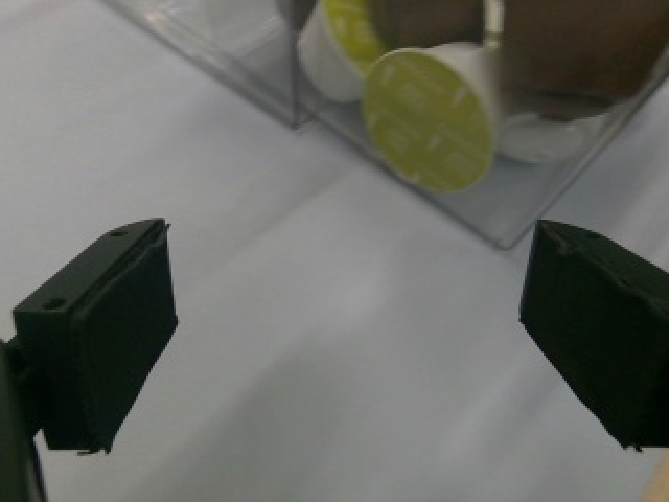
How far away from the viewer does point (640, 377) sit, in mm? -> Approximately 71 millimetres
How far away from the viewer does the green-lidded capsule at (427, 118) sit, in mm? -> Approximately 154 millimetres
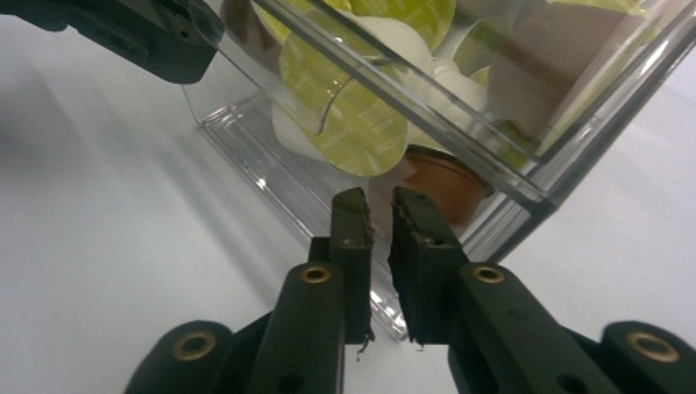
How far away from the viewer does the green-lidded capsule at (353, 115) sit, in mm? -> Approximately 96 millimetres
How far away from the viewer does the box at (458, 140) sit, in mm? -> Approximately 49 millimetres
